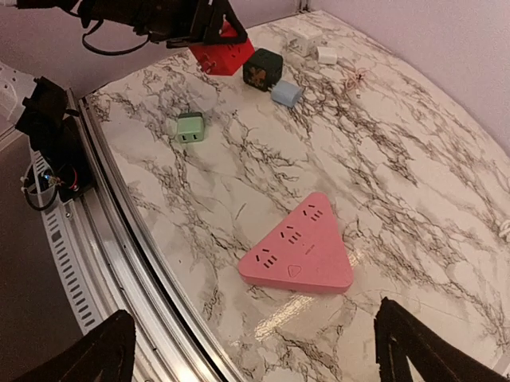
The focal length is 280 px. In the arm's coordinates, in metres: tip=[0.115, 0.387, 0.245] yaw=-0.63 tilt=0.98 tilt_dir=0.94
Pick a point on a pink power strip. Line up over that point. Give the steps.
Pink power strip: at (301, 256)
Spot straight below the gripper: (251, 332)
Offset right in the picture ≈ 0.058 m
Offset up in the picture ≈ 0.085 m
Picture right, in the arm's axes = (cos(yaw), sin(yaw)) = (cos(-0.63), sin(-0.63)) = (0.808, -0.589)
Picture up, in the arm's axes = (-sin(yaw), cos(yaw)) = (0.589, 0.808)
Move = offset right × picture right + offset up × picture up = 0.058 × (0.808, -0.589) + 0.085 × (0.589, 0.808) = (0.097, 0.035) m
Target = tip + move = (0.115, 0.387) + (0.097, 0.035) = (0.212, 0.422) m
Length of the move = √(0.097² + 0.035²) = 0.103 m
Already lined up (within 0.02 m)? 0.103 ≥ 0.02, so no
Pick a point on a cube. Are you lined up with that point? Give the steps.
Cube: at (190, 122)
Spot straight below the gripper: (251, 332)
Offset right in the picture ≈ -0.095 m
Offset up in the picture ≈ 0.305 m
Picture right, in the arm's axes = (cos(yaw), sin(yaw)) = (cos(-0.63), sin(-0.63)) = (0.808, -0.589)
Picture up, in the arm's axes = (-sin(yaw), cos(yaw)) = (0.589, 0.808)
Move = offset right × picture right + offset up × picture up = -0.095 × (0.808, -0.589) + 0.305 × (0.589, 0.808) = (0.103, 0.302) m
Target = tip + move = (0.115, 0.387) + (0.103, 0.302) = (0.218, 0.689) m
Length of the move = √(0.103² + 0.302²) = 0.319 m
Lined up (within 0.02 m)? 0.319 ≥ 0.02, so no
